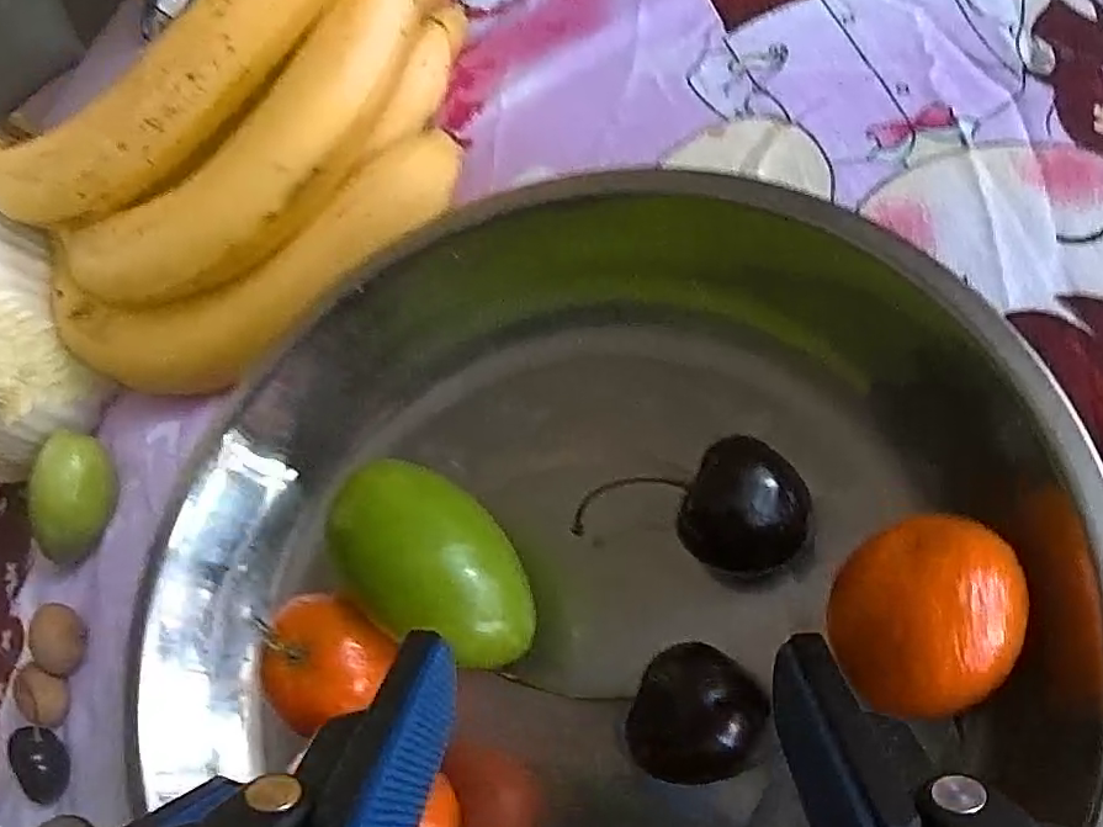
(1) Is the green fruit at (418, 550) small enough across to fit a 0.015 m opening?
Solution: nope
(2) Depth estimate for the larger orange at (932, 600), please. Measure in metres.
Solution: 0.115 m
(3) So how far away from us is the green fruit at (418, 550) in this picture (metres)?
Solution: 0.155 m
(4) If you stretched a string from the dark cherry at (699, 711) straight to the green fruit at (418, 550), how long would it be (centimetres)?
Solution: 6.6 cm
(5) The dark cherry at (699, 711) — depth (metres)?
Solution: 0.135 m
